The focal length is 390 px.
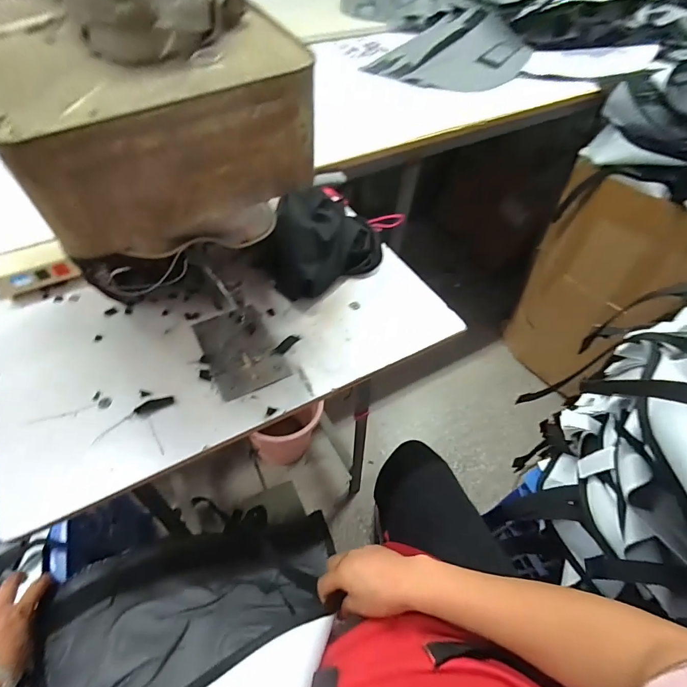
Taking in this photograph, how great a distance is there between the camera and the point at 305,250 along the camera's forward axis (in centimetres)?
57.6

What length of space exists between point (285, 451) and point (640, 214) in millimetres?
1015

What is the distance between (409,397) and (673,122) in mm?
883

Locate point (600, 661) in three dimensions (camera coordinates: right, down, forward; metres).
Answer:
(0.202, 0.253, 0.310)

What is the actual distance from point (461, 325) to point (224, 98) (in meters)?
0.409

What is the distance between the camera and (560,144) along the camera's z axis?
47.97 inches

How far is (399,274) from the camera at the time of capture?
64.3 cm

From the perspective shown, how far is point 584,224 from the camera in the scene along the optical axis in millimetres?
1045

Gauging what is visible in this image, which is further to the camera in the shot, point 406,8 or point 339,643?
point 406,8

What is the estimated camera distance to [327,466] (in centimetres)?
112.9

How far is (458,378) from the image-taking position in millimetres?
1310

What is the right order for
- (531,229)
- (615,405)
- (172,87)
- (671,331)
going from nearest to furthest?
(172,87) → (671,331) → (615,405) → (531,229)

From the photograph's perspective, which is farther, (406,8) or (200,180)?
(406,8)

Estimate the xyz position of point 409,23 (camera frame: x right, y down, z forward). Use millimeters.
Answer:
(183, -910, 1176)

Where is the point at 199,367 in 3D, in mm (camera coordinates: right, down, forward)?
(-192, 33, 499)

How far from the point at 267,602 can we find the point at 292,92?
54.8 cm

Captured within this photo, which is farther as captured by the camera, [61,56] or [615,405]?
[615,405]

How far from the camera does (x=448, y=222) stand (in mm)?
1607

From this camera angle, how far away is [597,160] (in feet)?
3.242

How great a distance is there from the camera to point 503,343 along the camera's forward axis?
1.456m

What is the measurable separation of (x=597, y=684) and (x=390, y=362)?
35.6 centimetres

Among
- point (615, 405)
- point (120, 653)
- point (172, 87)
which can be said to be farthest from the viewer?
point (615, 405)

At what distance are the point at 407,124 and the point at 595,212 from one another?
51.6cm
